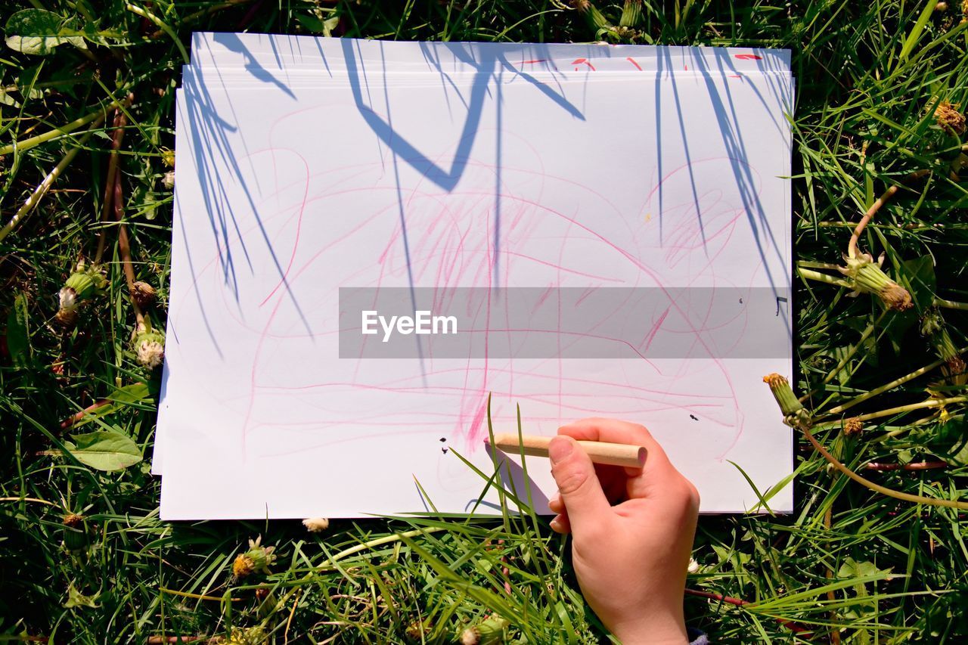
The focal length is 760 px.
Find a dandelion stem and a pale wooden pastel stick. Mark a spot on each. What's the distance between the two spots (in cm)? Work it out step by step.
Dandelion stem: at (352, 551), depth ~ 36.6 cm
Pale wooden pastel stick: at (588, 448), depth ~ 34.4 cm
Difference across the image ~ 12.3 cm
Depth difference = 36.6 - 34.4 = 2.2 cm
Total distance = sqrt(difference across the image**2 + depth difference**2) = sqrt(12.3**2 + 2.2**2) = 12.5 cm
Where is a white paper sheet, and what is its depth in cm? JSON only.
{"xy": [450, 231], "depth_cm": 37.7}
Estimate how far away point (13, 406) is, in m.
0.37
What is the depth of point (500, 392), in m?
0.37
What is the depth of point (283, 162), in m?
0.38
